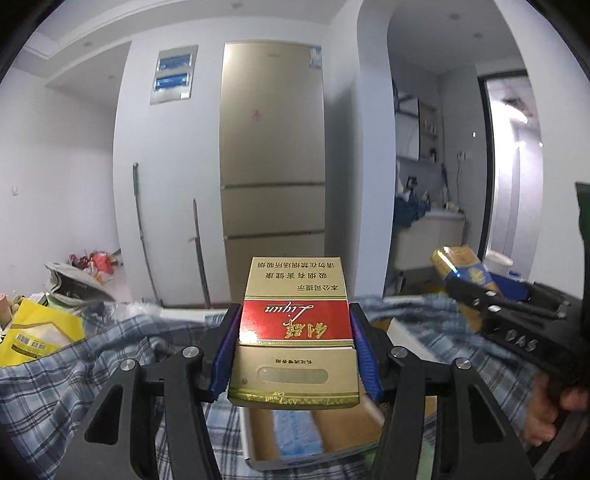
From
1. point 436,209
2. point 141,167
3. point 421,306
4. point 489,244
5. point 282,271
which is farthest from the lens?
point 489,244

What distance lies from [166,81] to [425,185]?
7.645 feet

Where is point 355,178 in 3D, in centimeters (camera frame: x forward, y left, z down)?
(130.1, -36.6, -42.8)

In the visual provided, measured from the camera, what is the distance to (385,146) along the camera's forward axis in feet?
3.888

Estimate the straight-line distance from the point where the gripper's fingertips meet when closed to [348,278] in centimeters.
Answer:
143.1

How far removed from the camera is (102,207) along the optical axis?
226.2 centimetres

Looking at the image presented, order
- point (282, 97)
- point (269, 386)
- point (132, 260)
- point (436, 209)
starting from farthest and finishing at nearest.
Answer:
point (436, 209) > point (132, 260) > point (282, 97) > point (269, 386)

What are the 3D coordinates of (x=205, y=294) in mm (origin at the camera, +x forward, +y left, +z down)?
(1324, 562, 280)

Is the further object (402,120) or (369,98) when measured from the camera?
(402,120)

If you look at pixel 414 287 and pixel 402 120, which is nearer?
pixel 402 120

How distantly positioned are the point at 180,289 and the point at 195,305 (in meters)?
0.181

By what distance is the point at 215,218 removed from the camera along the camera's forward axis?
1.511 meters

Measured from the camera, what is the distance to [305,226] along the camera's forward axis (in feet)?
3.778

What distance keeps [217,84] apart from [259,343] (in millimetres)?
1748

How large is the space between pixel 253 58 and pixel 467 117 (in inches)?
74.30

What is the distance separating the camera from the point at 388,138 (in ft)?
3.852

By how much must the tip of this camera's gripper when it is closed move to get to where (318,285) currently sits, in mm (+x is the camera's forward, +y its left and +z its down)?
(-8, -13, -15)

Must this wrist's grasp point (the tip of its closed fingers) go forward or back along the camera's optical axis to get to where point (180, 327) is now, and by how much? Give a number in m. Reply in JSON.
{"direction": "forward", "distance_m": 0.164}

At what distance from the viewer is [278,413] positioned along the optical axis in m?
0.192

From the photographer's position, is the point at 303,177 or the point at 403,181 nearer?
the point at 303,177

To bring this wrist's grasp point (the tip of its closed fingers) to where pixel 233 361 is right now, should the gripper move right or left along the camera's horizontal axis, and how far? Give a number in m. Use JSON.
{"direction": "left", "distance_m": 0.027}

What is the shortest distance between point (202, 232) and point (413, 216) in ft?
4.687

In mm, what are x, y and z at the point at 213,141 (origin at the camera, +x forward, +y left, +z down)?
(1359, 561, -740)

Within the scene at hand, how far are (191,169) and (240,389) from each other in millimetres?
1593

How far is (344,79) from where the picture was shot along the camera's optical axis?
4.000 ft

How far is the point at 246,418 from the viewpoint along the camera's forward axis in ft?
0.559

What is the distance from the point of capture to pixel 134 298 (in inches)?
59.93
